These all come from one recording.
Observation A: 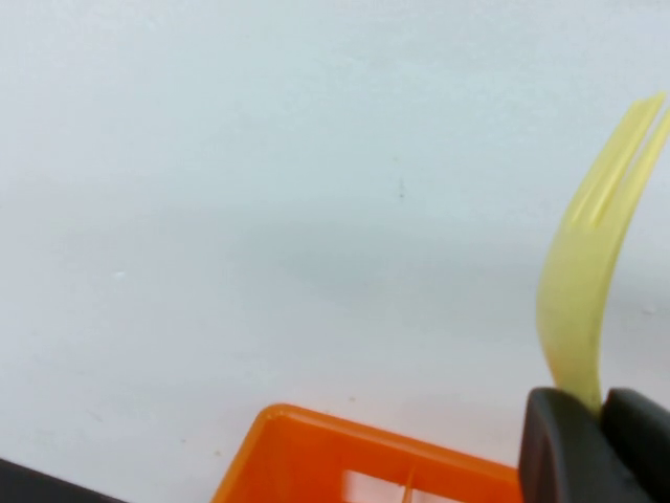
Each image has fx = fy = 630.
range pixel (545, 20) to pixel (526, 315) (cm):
9.3
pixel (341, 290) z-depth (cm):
22.7
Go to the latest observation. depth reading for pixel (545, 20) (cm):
16.2
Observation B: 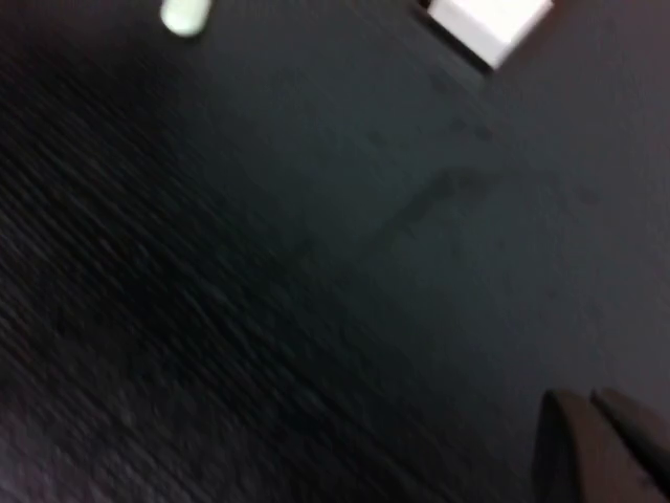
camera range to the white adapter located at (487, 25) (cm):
37.9
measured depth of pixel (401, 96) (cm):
38.2
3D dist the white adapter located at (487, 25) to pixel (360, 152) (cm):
10.8
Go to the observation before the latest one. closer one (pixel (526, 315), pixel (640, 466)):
pixel (640, 466)
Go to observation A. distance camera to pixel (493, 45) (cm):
16.9
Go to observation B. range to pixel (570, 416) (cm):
10.2
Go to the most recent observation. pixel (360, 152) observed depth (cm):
36.7
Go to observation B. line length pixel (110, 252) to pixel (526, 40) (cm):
28.8
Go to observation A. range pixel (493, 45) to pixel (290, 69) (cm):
5.9
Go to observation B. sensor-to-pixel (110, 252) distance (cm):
32.5
